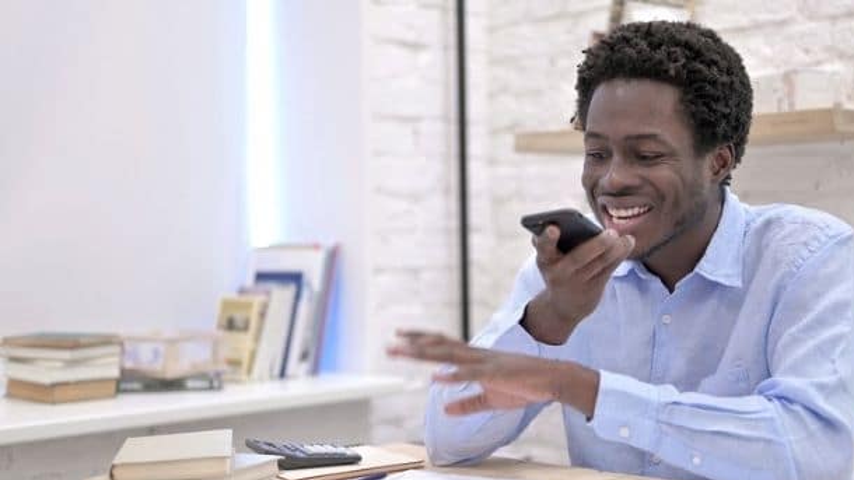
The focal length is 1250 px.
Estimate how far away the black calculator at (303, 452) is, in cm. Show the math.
Edges: (249, 449), (361, 457)
Physical span ~ 14.6 cm
Span in pixels = sqrt((361 - 249)**2 + (457 - 449)**2) = 112 px
Distance from the camera = focal length * physical span / span in pixels = 1250 * 14.6 / 112 = 162.9 cm
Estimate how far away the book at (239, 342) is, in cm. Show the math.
Edges: (246, 293), (227, 379)
Physical span ~ 18.9 cm
Span in pixels = sqrt((246 - 227)**2 + (379 - 293)**2) = 88 px
Distance from the camera = focal length * physical span / span in pixels = 1250 * 18.9 / 88 = 268.5 cm
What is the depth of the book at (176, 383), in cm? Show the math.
Edges: (118, 383), (222, 380)
Physical span ~ 20.9 cm
Span in pixels = sqrt((222 - 118)**2 + (383 - 380)**2) = 104 px
Distance from the camera = focal length * physical span / span in pixels = 1250 * 20.9 / 104 = 251.2 cm
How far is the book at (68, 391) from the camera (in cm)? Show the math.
Edges: (6, 391), (116, 390)
Physical span ~ 20.9 cm
Span in pixels = sqrt((116 - 6)**2 + (391 - 390)**2) = 110 px
Distance from the camera = focal length * physical span / span in pixels = 1250 * 20.9 / 110 = 237.5 cm
